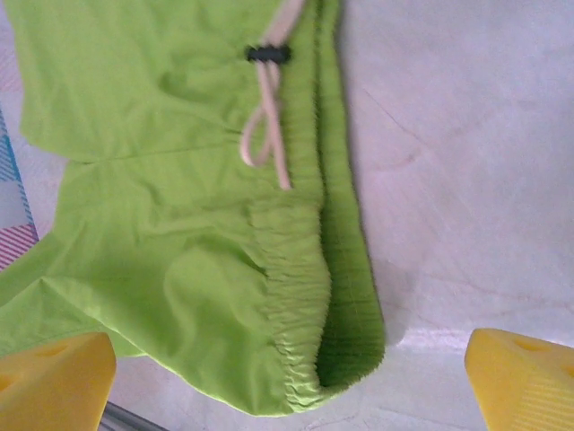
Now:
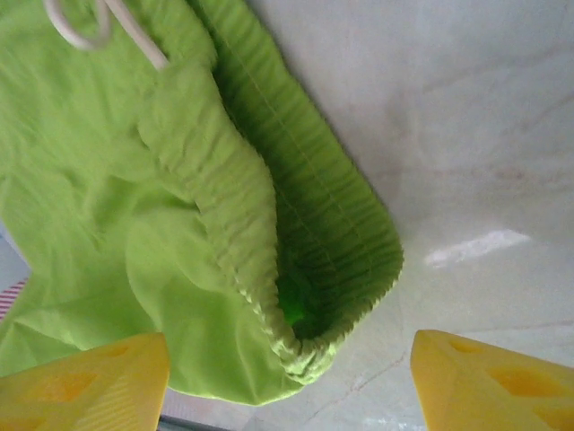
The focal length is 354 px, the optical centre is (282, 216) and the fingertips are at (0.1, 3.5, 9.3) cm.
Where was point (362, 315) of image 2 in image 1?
[354, 382]
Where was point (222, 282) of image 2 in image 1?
[263, 327]
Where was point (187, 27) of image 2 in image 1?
[313, 181]
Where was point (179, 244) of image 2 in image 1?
[241, 289]
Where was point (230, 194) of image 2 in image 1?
[298, 282]
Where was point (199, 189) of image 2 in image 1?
[277, 267]
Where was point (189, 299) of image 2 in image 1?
[218, 323]
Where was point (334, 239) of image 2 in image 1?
[344, 327]
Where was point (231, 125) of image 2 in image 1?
[321, 250]
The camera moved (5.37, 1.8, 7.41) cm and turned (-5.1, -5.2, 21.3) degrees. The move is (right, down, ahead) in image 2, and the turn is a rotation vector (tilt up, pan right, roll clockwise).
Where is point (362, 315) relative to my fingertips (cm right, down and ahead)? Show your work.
In image 1: (354, 382)
Lens distortion: small
Corrected for the turn = (354, 382) rotated by (5.1, 5.2, -21.3) degrees = (435, 307)
Disparity in x = 435 - 362 = 73 px
Pixels from centre = 435 - 282 = 153 px
Depth = (focal length * move right - pixels from centre * move ahead) / disparity = (354 * 5.37 - 153 * 7.41) / 73 = (1900.98 - 1133.73) / 73 = 767.25 / 73 = 10.5 cm
Right of the camera = (x - centre x) * depth / focal length = (362 - 282) * 10.5 / 354 = 2.4 cm
Down from the camera = (y - centre y) * depth / focal length = (315 - 216) * 10.5 / 354 = 2.9 cm
From the fingertips = (right, down, depth) - fingertips = (2.4, 2.9, 10.5) - (0.1, 3.5, 9.3) = (2.3, -0.6, 1.2) cm
If I closed now, would that point be between the fingertips? maybe
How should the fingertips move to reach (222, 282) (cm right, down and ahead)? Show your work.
In image 1: (263, 327)
Lens distortion: small
Corrected for the turn = (263, 327) rotated by (5.1, 5.2, -21.3) degrees = (330, 288)
Disparity in x = 330 - 222 = 108 px
Pixels from centre = 330 - 282 = 48 px
Depth = (focal length * move right - pixels from centre * move ahead) / disparity = (354 * 5.37 - 48 * 7.41) / 108 = (1900.98 - 355.68) / 108 = 1545.3 / 108 = 14.3 cm
Right of the camera = (x - centre x) * depth / focal length = (222 - 282) * 14.3 / 354 = -2.4 cm
Down from the camera = (y - centre y) * depth / focal length = (282 - 216) * 14.3 / 354 = 2.7 cm
From the fingertips = (right, down, depth) - fingertips = (-2.4, 2.7, 14.3) - (0.1, 3.5, 9.3) = (-2.5, -0.8, 5.0) cm
If I closed now, would that point be between the fingertips? no
